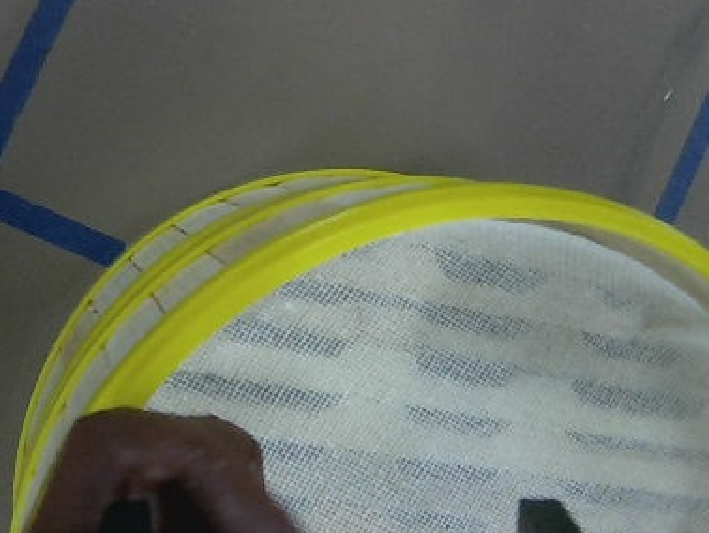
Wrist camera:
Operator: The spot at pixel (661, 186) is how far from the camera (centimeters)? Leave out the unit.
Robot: 35.8
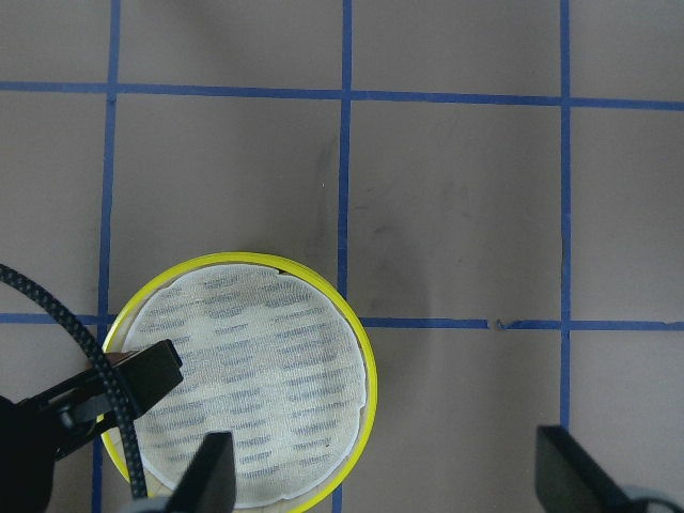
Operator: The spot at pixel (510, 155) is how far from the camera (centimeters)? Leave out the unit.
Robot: 53.1
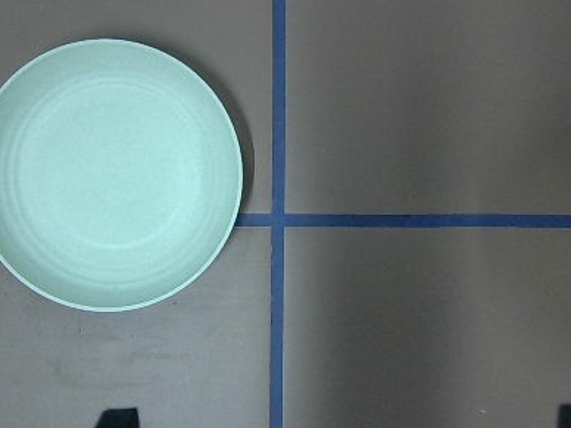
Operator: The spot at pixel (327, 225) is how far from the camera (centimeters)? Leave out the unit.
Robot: 52.8
